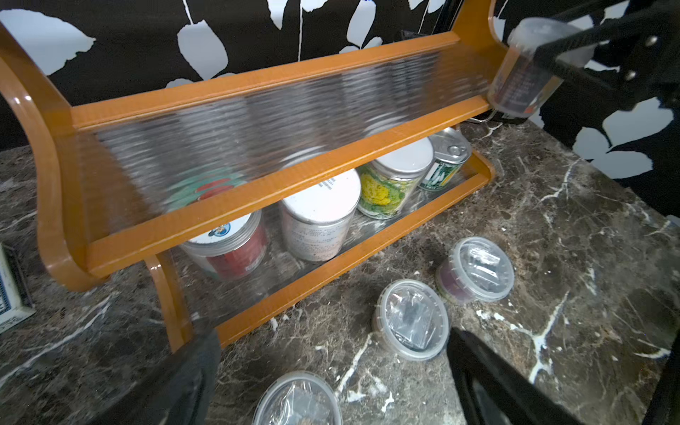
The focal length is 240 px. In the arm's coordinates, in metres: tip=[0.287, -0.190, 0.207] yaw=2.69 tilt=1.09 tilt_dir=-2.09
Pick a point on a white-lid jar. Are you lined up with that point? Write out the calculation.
White-lid jar: pixel (317, 211)
Spot straight below the gripper: (312, 368)
Error right in the image ≈ -0.006 m (measured parallel to the ground, though from here the point appears right of the landing spot)
Error up in the image ≈ 0.108 m
Image right, in the arm's axes = (cos(yaw), sin(yaw)) = (cos(2.69), sin(2.69)) = (-0.900, 0.436)
Image up, in the arm's axes = (-sin(yaw), cos(yaw)) = (-0.436, -0.900)
Move = error right · image right + error up · image up = -0.006 · (-0.900, 0.436) + 0.108 · (-0.436, -0.900) = (-0.042, -0.100) m
New position = tip + move = (0.287, -0.190) + (-0.042, -0.100) = (0.245, -0.290) m
Length of the move = √((-0.042)² + (-0.100)²) = 0.108 m
Lined up (within 0.02 m)? 0.108 ≥ 0.02, so no
